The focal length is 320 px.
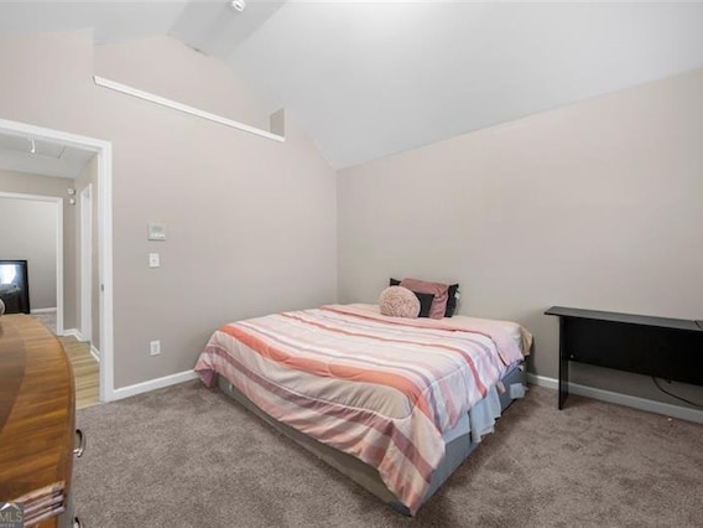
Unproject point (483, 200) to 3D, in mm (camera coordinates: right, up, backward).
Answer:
(1289, 628, -3195)

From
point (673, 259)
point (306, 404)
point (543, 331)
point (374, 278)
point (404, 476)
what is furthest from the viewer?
point (374, 278)

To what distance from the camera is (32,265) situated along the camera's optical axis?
6.13 m

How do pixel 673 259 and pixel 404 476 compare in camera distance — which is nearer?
pixel 404 476

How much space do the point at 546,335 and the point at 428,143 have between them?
7.33ft

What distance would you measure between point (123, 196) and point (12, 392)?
2.41m

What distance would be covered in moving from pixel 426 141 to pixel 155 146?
8.78 ft

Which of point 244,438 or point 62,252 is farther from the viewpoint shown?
point 62,252

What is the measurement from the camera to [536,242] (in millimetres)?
2894

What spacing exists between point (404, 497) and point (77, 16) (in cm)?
355

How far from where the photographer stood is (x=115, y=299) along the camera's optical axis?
8.42 ft

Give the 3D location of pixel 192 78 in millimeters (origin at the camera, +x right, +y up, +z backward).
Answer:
(-1653, 1916, -3275)

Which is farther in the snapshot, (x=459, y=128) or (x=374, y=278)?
(x=374, y=278)

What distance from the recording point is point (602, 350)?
96.6 inches

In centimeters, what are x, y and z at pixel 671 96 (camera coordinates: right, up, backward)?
(225, 119, -233)

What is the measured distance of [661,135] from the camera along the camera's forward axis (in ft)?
7.79

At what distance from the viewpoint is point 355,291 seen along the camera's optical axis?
4296 mm

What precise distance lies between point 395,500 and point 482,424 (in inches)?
29.0

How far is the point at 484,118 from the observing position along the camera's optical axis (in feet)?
10.1

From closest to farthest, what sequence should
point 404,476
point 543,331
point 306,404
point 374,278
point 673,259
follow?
point 404,476, point 306,404, point 673,259, point 543,331, point 374,278

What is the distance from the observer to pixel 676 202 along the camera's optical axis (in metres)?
2.33

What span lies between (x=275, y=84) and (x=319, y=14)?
3.55 ft

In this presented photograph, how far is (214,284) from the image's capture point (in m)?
3.17
